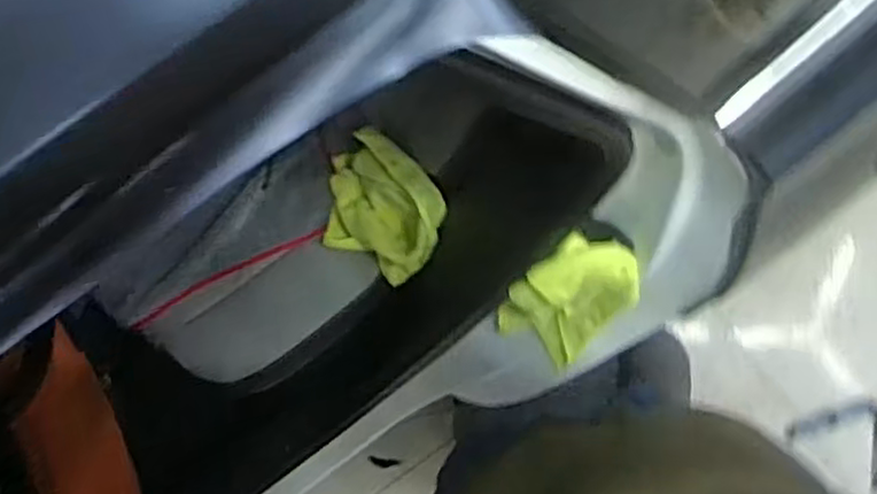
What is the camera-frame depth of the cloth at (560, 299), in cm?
99.7
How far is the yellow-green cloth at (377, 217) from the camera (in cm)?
114.2
